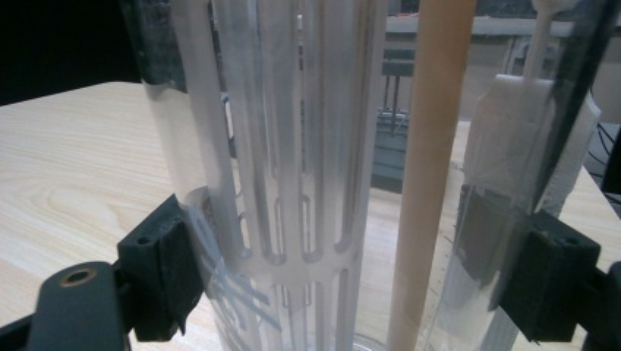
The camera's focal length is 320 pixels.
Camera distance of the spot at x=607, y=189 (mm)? Roughly 1150 millimetres
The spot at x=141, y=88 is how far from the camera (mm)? Roughly 611 millimetres
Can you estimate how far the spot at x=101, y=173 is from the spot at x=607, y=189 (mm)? Roughly 1536 millimetres
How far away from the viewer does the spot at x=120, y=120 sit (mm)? Roughly 446 millimetres
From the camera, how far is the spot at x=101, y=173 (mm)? Roughly 306 millimetres
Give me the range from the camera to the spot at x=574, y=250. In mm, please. Roughly 62 millimetres
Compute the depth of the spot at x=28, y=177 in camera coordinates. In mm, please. Roughly 302 millimetres
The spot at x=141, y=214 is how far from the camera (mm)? Roughly 246 millimetres
